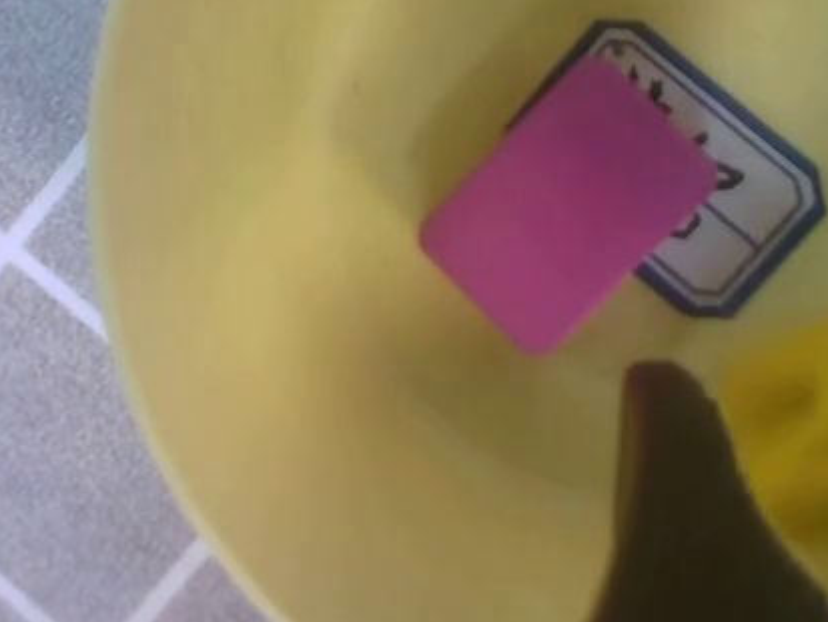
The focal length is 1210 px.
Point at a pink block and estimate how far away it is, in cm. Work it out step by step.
Pixel: (592, 179)
Edges: (473, 298), (660, 111)
Apparent size = √((660 − 473)² + (298 − 111)²) = 264 px
Real size ≈ 3.2 cm
Distance = focal length × real size ÷ apparent size = 1210 × 3.2 ÷ 264 = 14.7 cm
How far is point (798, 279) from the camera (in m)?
0.154
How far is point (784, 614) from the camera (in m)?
0.071
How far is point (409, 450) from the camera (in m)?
0.155
